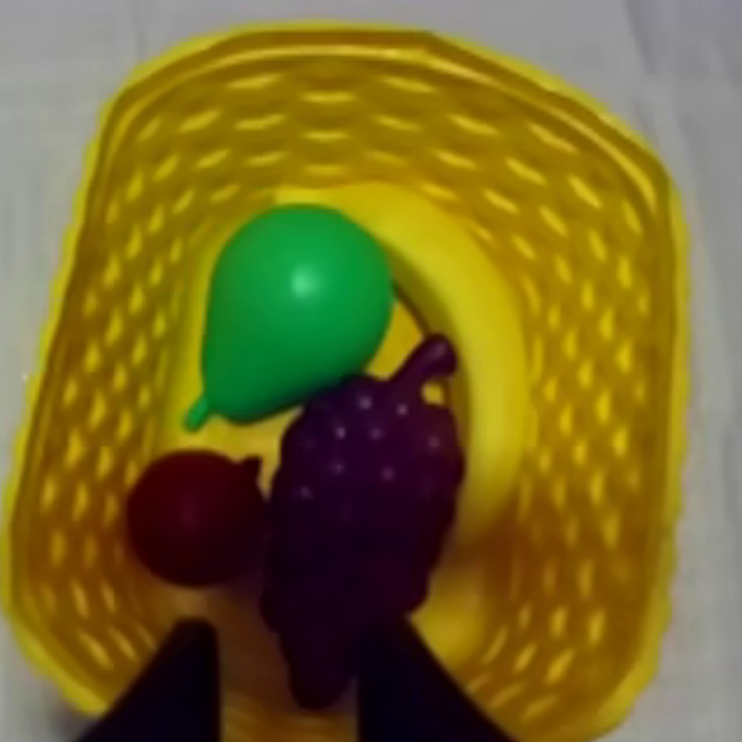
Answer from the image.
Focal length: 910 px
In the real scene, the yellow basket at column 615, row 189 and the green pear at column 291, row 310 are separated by 114 mm, point to point.
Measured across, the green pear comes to 61 mm.
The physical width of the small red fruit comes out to 46 mm.
